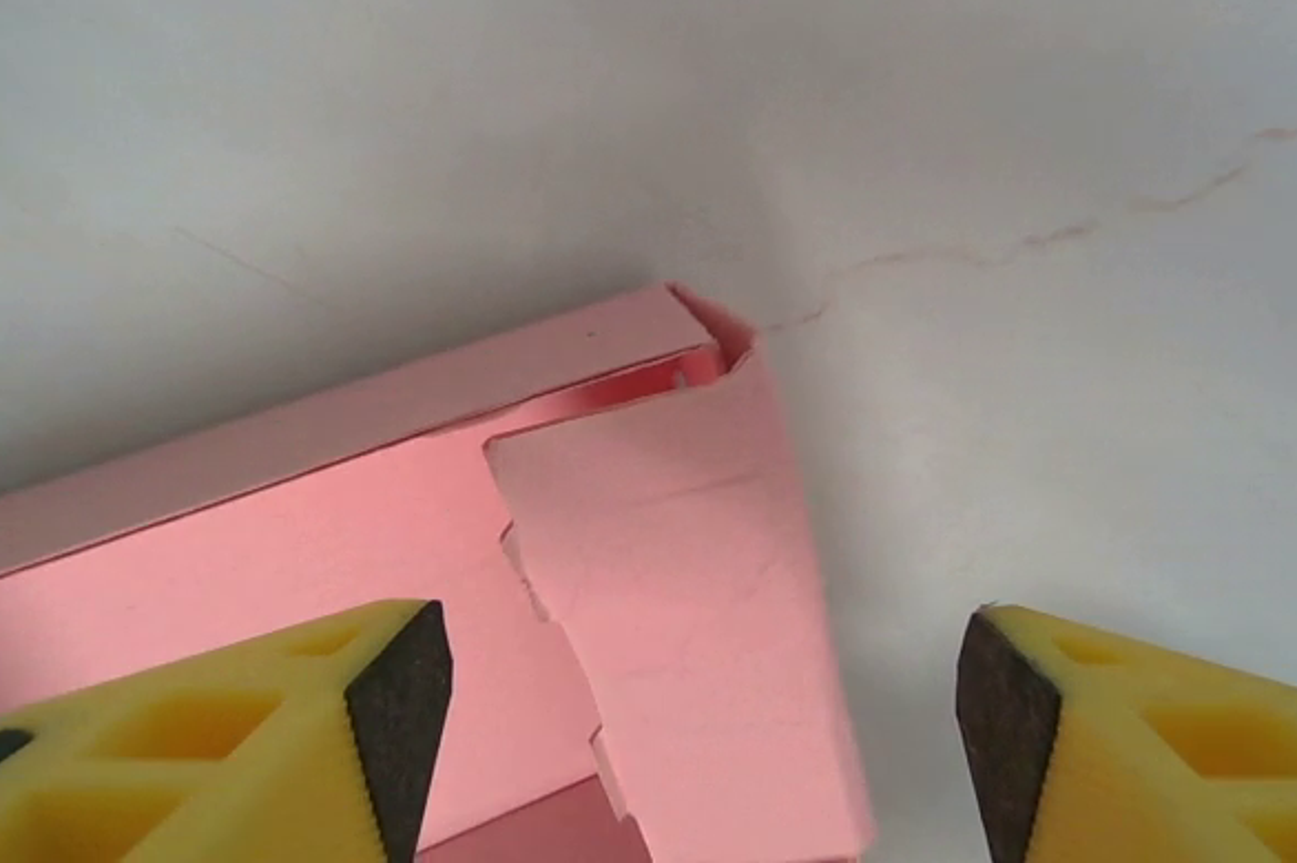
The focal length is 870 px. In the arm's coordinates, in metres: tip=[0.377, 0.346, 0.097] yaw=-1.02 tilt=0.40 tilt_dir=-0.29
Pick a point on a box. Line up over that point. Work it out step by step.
Box: at (651, 574)
Going straight down, the gripper lands at: (632, 518)
Gap right in the picture ≈ 0.003 m
Gap up in the picture ≈ -0.010 m
Picture right, in the arm's axes = (cos(yaw), sin(yaw)) = (cos(-1.02), sin(-1.02)) = (0.523, -0.852)
Picture up, in the arm's axes = (-sin(yaw), cos(yaw)) = (0.852, 0.523)
Move = gap right × picture right + gap up × picture up = 0.003 × (0.523, -0.852) + (-0.010) × (0.852, 0.523) = (-0.007, -0.008) m
New position = tip + move = (0.377, 0.346) + (-0.007, -0.008) = (0.370, 0.338) m
Distance to move = √((-0.007)² + (-0.008)²) = 0.011 m
Lined up already (within 0.02 m)? 0.011 < 0.02, so yes
